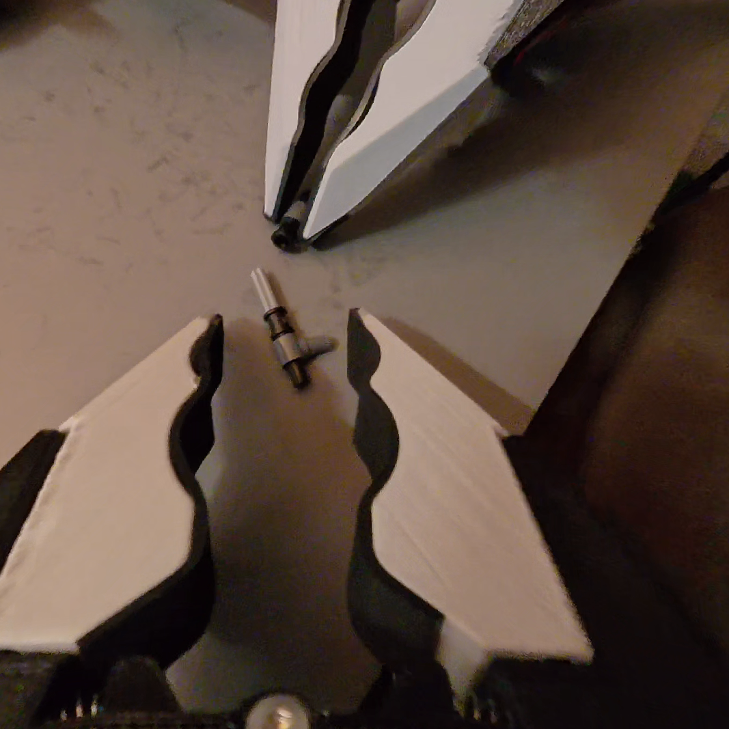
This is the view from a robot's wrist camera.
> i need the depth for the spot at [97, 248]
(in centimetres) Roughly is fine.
That's 16 cm.
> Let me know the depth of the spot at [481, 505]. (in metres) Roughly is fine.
0.08 m, roughly.
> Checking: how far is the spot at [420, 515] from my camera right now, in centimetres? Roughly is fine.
Its depth is about 8 cm.
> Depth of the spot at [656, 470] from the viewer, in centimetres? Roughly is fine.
That's 16 cm.
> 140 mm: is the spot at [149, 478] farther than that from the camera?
No.
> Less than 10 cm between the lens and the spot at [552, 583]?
Yes.
